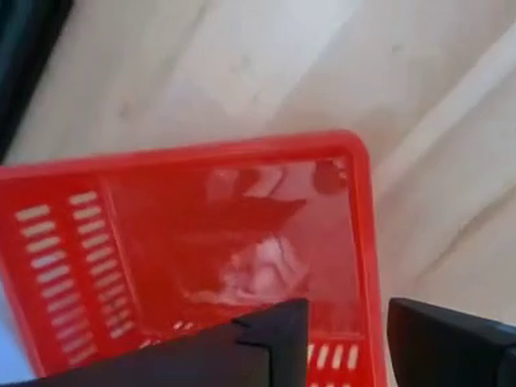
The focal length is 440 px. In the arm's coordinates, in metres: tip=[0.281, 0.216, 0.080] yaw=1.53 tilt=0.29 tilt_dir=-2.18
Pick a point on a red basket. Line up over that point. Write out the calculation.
Red basket: at (185, 270)
Going straight down, the gripper lands at: (368, 281)
Error right in the picture ≈ -0.097 m
Error up in the picture ≈ -0.013 m, ignoring height (the point only appears above the landing spot because of the viewpoint)
Picture right, in the arm's axes = (cos(yaw), sin(yaw)) = (cos(1.53), sin(1.53)) = (0.041, 0.999)
Picture up, in the arm's axes = (-sin(yaw), cos(yaw)) = (-0.999, 0.041)
Move = error right × picture right + error up × picture up = -0.097 × (0.041, 0.999) + (-0.013) × (-0.999, 0.041) = (0.009, -0.097) m
New position = tip + move = (0.281, 0.216) + (0.009, -0.097) = (0.290, 0.119) m
Distance to move = √(0.009² + (-0.097)²) = 0.097 m
Lined up already (within 0.02 m)? 0.097 ≥ 0.02, so no
